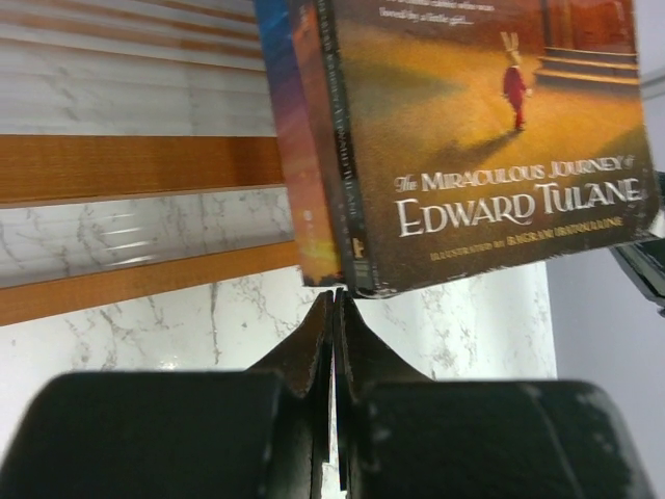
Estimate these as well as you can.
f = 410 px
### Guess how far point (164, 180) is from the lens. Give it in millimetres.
139

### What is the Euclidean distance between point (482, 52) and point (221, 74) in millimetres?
242

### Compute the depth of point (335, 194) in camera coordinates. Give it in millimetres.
135

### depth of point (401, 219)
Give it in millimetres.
121

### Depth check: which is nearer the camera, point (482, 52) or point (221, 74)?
point (482, 52)

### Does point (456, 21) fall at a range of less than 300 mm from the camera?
yes

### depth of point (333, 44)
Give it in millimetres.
123

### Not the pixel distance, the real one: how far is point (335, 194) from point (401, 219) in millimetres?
26

